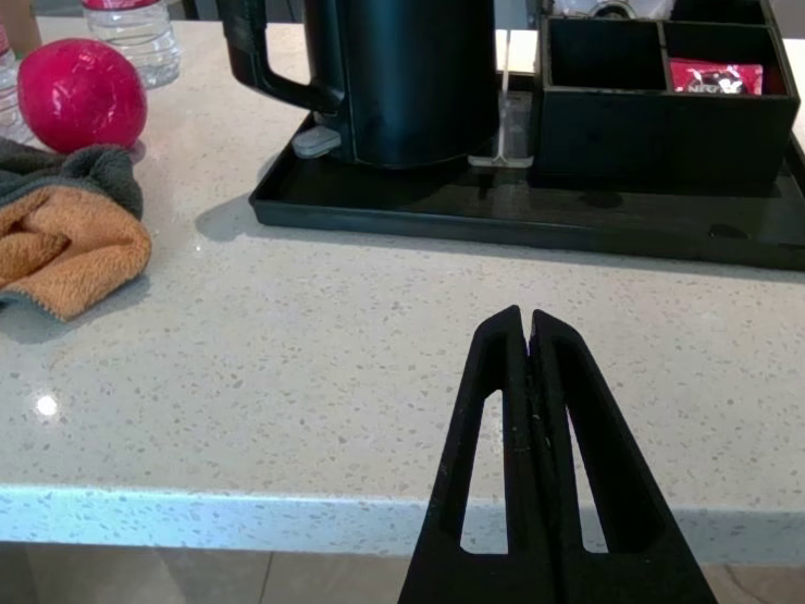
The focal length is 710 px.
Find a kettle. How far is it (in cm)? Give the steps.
Location: (410, 69)
Opposite edges: (232, 70), (495, 70)
Size in pixels = 495 − 232 = 263 px
True size ≈ 16.7 cm
Distance = focal length × true size ÷ size in pixels = 710 × 16.7 ÷ 263 = 45.1 cm
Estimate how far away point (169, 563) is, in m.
1.233
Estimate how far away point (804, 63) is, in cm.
65.3
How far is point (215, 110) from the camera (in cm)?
56.7
